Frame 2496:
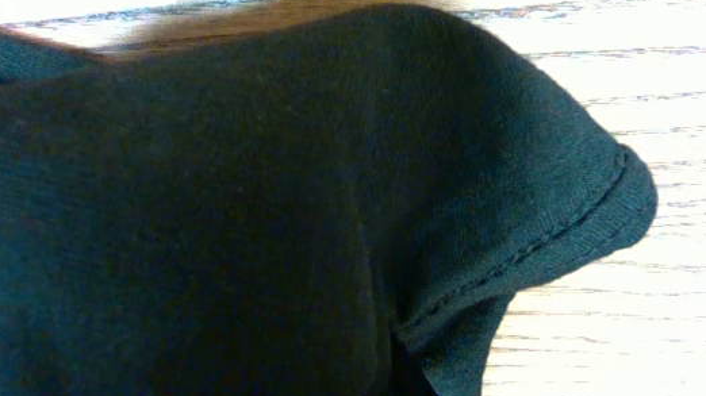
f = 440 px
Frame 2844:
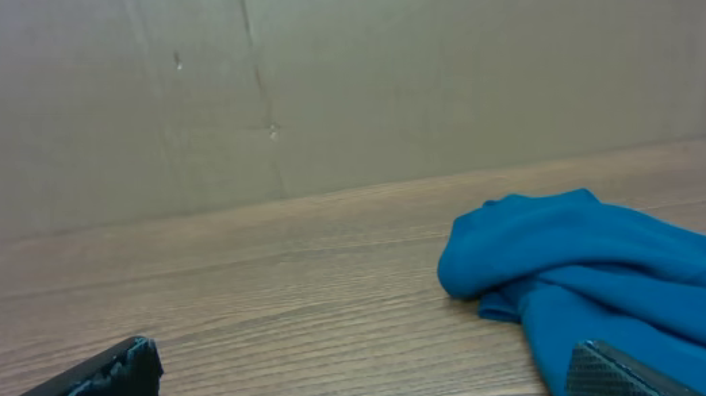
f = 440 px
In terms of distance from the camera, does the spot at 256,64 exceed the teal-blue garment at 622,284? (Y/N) Y
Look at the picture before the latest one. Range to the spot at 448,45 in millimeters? roughly 88 mm
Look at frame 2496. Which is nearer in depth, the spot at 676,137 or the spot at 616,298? the spot at 676,137
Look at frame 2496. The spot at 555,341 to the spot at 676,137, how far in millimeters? roughly 65 mm
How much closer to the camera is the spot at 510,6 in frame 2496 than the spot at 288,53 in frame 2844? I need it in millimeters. 486 mm
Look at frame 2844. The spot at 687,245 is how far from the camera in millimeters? roughly 284 mm
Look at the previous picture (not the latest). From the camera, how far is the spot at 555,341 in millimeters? roughly 128 mm
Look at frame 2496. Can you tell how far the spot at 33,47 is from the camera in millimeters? roughly 88 mm
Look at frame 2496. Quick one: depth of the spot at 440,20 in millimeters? roughly 88 mm
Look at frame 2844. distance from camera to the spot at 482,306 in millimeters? roughly 351 mm
